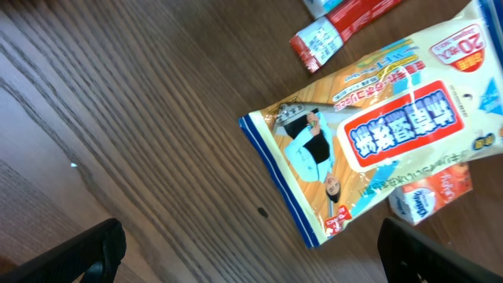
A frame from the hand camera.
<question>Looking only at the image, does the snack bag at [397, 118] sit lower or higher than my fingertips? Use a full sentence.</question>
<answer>The snack bag at [397, 118] is higher in the image.</answer>
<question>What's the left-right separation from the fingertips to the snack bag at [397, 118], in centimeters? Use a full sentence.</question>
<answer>Seen from the wrist camera, the snack bag at [397, 118] is offset from the fingertips by 11.9 centimeters to the right.</answer>
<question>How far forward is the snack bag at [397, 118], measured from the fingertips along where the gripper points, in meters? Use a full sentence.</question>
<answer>Only counting the approach direction, the snack bag at [397, 118] is forward of the fingertip plane by 0.123 meters.</answer>
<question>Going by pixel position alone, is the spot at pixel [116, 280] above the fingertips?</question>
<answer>No.</answer>
